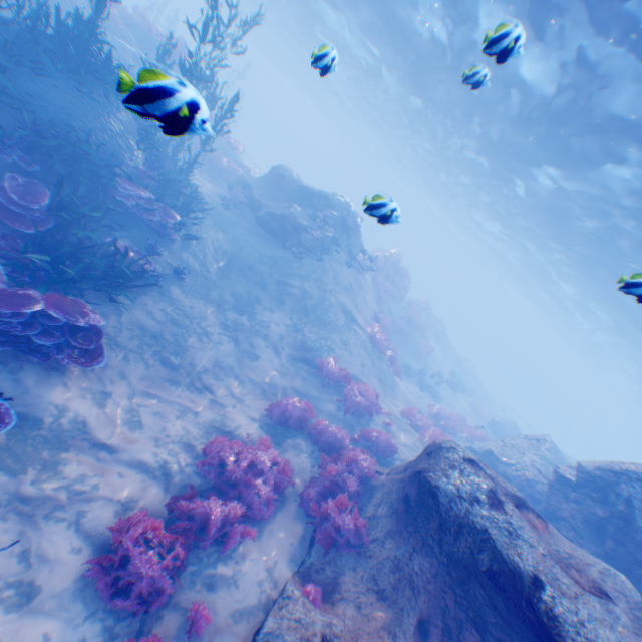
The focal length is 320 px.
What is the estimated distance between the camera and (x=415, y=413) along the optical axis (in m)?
14.0

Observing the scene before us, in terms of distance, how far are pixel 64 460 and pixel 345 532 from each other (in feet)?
17.8

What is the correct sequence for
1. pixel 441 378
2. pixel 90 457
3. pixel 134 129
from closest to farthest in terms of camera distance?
pixel 90 457
pixel 134 129
pixel 441 378

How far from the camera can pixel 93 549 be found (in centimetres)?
499

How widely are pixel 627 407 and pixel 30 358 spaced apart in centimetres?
7715

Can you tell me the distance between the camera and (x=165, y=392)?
8250 millimetres

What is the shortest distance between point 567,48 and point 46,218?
627 inches

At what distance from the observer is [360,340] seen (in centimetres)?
1553

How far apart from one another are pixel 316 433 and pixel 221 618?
200 inches

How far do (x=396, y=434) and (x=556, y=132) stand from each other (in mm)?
14470

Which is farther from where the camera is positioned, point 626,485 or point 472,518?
point 626,485

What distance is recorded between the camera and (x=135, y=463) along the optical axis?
6.41 metres

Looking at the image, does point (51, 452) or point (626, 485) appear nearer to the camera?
point (51, 452)

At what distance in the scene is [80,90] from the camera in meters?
8.39

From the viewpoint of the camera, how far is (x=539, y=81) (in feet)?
40.3

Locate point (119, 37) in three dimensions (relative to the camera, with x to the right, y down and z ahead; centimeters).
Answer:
(-1047, -1475, 1670)

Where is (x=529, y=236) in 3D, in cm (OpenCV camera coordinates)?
(1702, -693, 2625)

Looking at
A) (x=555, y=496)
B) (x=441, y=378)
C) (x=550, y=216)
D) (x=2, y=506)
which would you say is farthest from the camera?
(x=441, y=378)

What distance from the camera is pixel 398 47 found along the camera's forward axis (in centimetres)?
1844

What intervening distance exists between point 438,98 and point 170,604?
25.0 m

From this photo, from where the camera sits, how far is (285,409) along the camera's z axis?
31.8 ft

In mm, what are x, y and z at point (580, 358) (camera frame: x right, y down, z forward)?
(42461, 6160, 52562)

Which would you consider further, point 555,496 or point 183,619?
point 555,496
